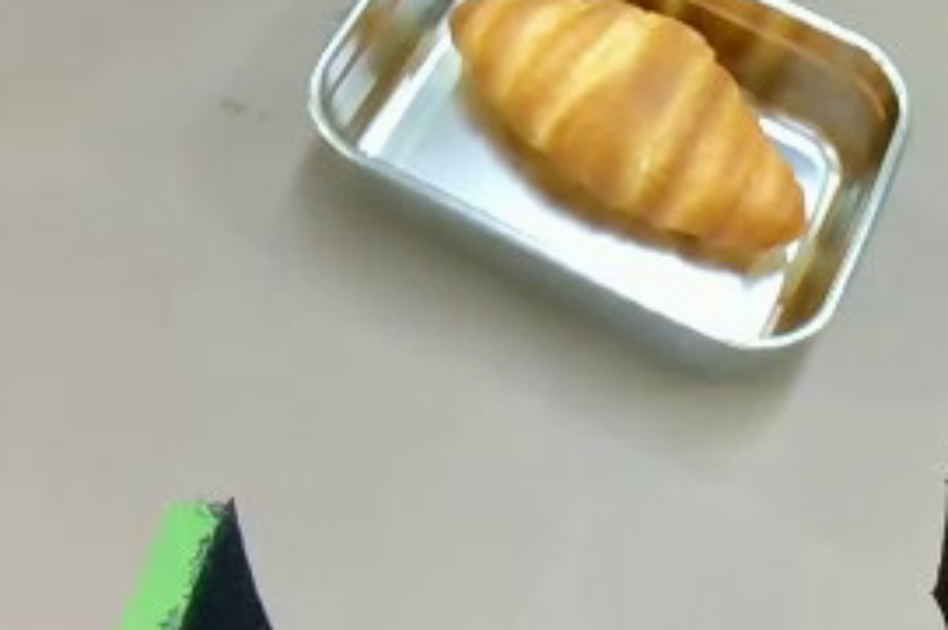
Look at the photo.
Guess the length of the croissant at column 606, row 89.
14.3 cm
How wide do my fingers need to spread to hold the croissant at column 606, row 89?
7.1 cm
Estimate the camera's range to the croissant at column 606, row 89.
43.6 cm
